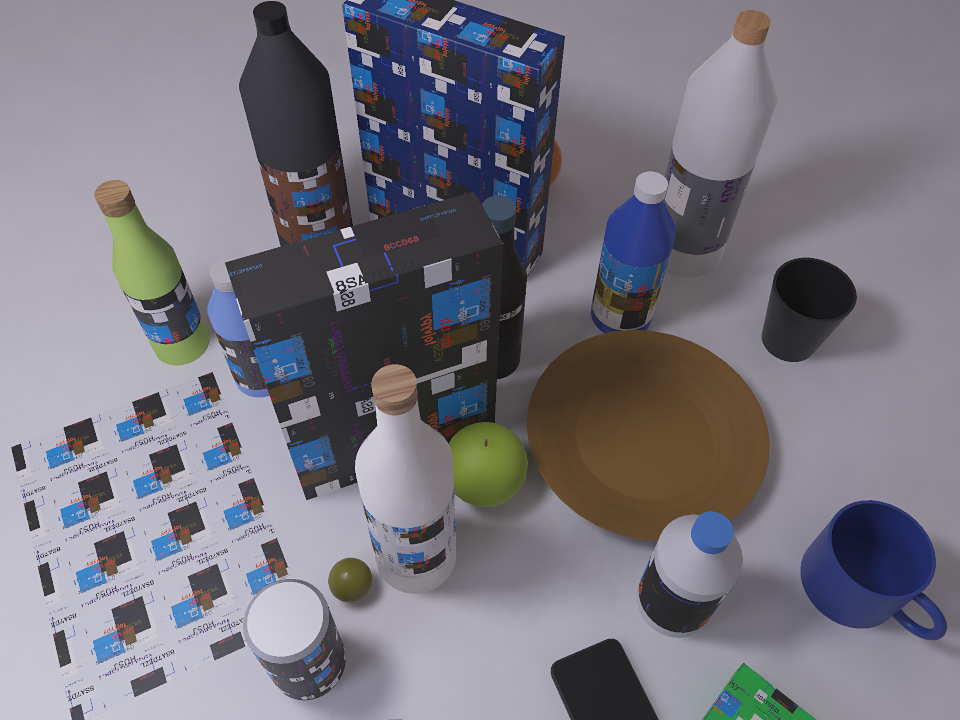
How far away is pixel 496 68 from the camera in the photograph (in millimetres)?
800

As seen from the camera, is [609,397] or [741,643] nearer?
[741,643]

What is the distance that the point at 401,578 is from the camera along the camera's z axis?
790 mm

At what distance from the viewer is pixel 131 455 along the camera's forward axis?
0.896 m

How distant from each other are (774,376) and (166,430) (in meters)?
0.644

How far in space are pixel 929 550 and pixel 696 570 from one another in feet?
0.752

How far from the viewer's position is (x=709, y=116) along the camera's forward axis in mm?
850

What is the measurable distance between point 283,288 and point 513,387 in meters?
0.361

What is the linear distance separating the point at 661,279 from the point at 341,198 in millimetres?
357

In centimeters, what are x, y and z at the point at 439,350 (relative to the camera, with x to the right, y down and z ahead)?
(-3.4, -0.8, 75.2)

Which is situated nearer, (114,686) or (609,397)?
(114,686)

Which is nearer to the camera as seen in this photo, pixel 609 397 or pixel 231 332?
pixel 231 332

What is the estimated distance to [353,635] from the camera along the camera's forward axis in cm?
79.7

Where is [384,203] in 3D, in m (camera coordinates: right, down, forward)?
(-0.111, -0.182, 1.033)

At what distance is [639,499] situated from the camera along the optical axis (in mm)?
870

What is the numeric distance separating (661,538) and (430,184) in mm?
460

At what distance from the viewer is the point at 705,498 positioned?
2.838 ft

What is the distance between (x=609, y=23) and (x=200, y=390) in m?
0.804

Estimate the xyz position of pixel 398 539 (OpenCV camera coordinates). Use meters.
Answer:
(-0.066, 0.145, 0.715)

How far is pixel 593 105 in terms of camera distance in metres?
1.202

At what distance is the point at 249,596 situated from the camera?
0.816 meters
